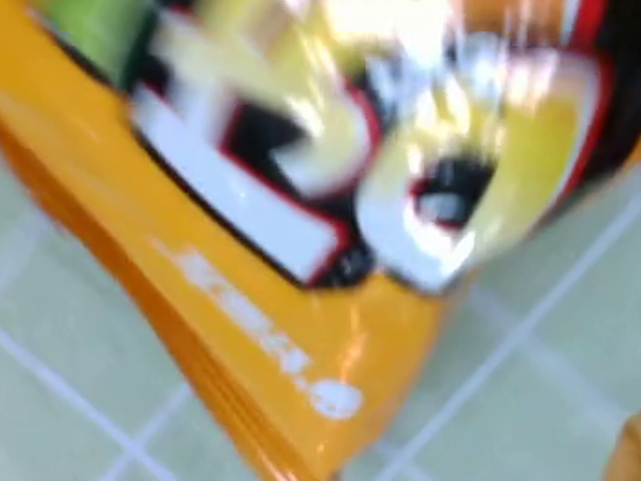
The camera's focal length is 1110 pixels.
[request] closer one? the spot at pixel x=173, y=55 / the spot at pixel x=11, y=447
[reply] The spot at pixel x=173, y=55
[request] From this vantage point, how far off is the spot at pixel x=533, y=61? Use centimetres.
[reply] About 15.7 cm
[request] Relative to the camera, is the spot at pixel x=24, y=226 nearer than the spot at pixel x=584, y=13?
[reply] No
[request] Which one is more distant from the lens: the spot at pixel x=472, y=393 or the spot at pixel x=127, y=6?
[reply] The spot at pixel x=472, y=393
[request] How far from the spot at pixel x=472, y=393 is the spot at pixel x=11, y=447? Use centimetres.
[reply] About 10.7 cm
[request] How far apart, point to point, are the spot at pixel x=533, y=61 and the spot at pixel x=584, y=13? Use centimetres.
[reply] About 1.0 cm
